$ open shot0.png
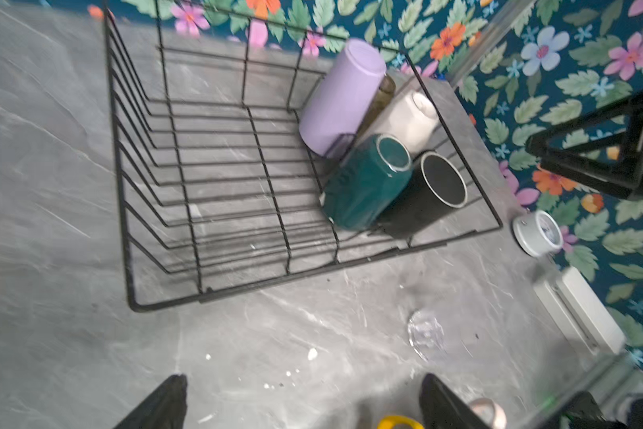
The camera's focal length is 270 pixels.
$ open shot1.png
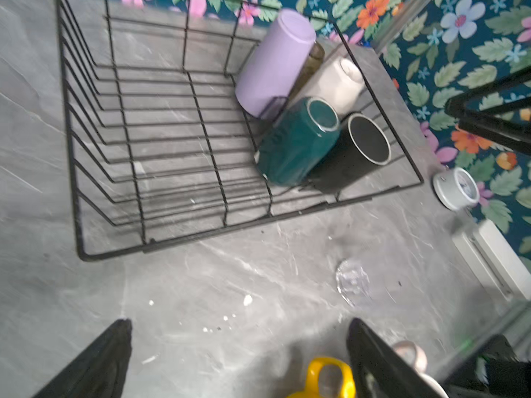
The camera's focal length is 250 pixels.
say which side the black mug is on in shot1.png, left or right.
right

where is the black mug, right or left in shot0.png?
right

